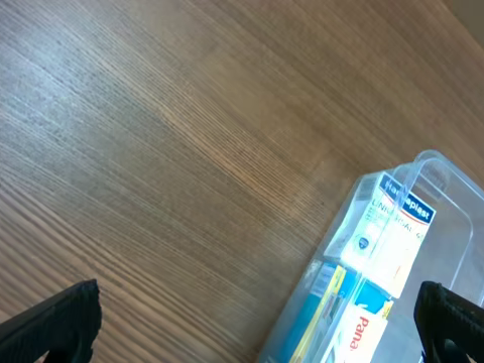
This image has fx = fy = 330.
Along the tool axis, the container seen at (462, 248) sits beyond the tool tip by 21.8 centimetres.
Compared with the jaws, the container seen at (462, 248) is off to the right.
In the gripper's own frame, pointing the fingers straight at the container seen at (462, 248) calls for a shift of 22.2 centimetres to the right and 15.0 centimetres down.
